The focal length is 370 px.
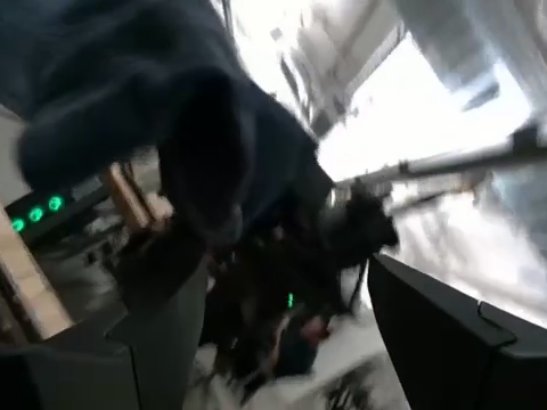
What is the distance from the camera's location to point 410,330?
3.34 inches

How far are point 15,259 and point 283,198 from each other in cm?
67.2

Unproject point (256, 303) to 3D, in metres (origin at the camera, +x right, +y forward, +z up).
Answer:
(-0.013, 0.295, -0.079)

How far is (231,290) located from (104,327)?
23.9 centimetres

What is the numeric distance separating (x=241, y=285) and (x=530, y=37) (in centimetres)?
228.7

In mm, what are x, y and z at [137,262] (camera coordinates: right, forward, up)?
(-75, 200, -32)

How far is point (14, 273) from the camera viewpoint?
647 millimetres

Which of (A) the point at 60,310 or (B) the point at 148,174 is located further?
(B) the point at 148,174

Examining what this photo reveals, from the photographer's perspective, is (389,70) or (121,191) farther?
(389,70)

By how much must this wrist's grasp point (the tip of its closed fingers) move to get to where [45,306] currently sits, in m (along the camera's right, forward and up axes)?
(-0.442, 0.572, -0.175)

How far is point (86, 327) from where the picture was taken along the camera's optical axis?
6.2 centimetres

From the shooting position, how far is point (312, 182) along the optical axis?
251 mm

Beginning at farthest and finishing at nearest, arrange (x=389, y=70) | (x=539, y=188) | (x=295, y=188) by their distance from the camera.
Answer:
(x=389, y=70) > (x=539, y=188) > (x=295, y=188)

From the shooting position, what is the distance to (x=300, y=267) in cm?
30.1

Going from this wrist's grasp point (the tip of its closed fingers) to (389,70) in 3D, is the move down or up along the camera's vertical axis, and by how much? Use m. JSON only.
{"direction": "up", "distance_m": 1.239}

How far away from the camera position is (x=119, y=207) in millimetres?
1590

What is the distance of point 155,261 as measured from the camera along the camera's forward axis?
0.646 ft

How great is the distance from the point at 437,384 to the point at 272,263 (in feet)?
0.721

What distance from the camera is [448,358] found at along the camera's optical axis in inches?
2.82

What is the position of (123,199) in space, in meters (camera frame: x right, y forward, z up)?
(-0.656, 1.592, 0.023)

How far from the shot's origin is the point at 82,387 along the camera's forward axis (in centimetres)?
4.2

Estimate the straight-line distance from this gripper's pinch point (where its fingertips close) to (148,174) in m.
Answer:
1.961

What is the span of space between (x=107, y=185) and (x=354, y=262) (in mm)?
1534

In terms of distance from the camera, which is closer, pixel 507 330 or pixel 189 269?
pixel 507 330

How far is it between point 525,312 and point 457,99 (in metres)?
2.035

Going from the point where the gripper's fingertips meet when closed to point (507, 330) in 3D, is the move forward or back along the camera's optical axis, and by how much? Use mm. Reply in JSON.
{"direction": "back", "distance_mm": 45}

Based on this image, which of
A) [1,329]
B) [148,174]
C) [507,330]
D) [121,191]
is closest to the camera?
[507,330]
